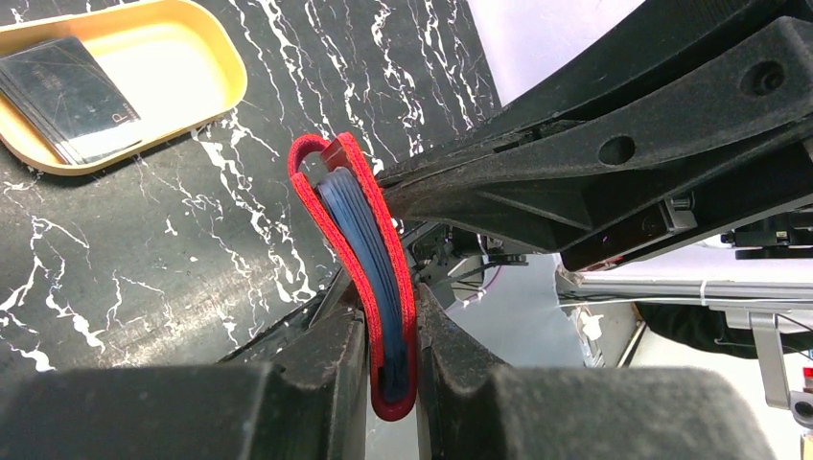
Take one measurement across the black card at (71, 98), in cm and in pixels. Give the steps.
True span: about 6.2 cm
Edge pixels: (37, 126), (104, 73)
Apparent span = sqrt((104 - 37)^2 + (126 - 73)^2) = 85 px
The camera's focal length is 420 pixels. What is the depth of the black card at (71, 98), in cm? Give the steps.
Distance = focal length * true span / apparent span = 420 * 6.2 / 85 = 30.6 cm
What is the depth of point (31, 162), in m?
0.293
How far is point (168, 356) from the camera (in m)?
0.364
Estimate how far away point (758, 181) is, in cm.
11.8
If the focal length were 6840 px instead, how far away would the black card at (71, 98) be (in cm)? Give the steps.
Distance = focal length * true span / apparent span = 6840 * 6.2 / 85 = 498.9 cm
